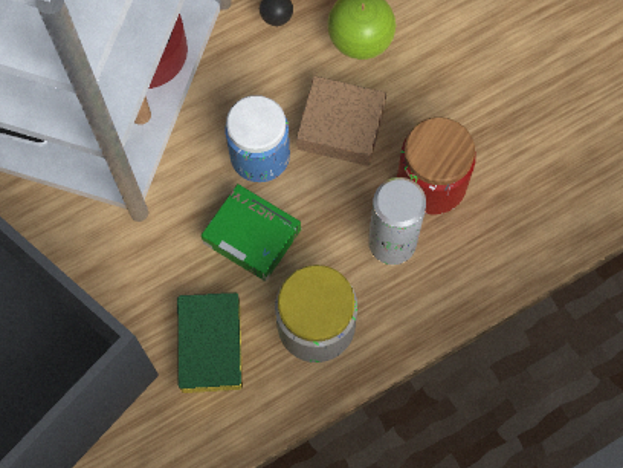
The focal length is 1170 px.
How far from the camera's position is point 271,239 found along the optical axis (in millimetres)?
1257

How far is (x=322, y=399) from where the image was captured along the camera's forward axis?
4.037ft

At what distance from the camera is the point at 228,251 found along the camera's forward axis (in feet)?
4.111

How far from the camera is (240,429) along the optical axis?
122.2 cm

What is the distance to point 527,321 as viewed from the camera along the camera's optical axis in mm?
1918

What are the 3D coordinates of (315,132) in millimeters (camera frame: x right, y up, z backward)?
(4, 113, -1294)

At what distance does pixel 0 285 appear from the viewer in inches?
50.04

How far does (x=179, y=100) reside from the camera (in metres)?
1.326

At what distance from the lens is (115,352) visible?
107.5cm

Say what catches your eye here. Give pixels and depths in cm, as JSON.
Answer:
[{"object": "jar", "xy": [439, 162], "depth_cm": 120.8}, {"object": "sponge", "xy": [209, 343], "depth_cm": 122.1}, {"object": "ball", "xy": [275, 8], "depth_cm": 133.9}]
